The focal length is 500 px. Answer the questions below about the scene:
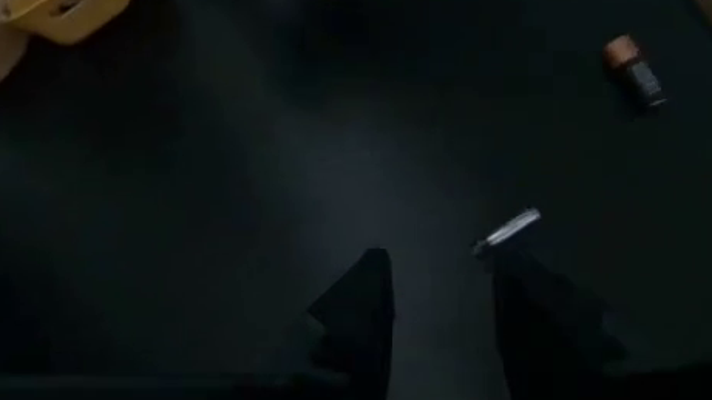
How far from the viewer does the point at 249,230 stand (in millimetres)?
362

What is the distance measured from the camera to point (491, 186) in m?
0.318

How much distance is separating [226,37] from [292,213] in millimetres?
165

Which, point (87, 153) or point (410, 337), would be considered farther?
point (87, 153)

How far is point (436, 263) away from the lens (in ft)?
1.039

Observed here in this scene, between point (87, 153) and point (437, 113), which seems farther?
point (87, 153)

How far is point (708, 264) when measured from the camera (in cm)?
27.0

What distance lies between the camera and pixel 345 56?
373 mm

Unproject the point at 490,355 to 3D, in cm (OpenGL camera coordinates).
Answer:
(7.9, -9.2, -29.4)

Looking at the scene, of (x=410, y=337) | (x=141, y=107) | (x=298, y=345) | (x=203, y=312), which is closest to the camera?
(x=298, y=345)

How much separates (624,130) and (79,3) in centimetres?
42.8

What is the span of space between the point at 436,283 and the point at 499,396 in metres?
0.074

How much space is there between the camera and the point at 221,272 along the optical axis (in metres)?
0.360

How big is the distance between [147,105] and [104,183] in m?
0.071

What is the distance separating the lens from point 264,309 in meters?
0.344

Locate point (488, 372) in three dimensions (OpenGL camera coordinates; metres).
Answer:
(0.078, -0.101, -0.292)

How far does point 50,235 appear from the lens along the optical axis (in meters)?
0.414

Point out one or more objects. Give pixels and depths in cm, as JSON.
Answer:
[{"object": "white battery", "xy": [507, 230], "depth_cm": 30.2}, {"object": "dark battery", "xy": [632, 70], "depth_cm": 29.8}]
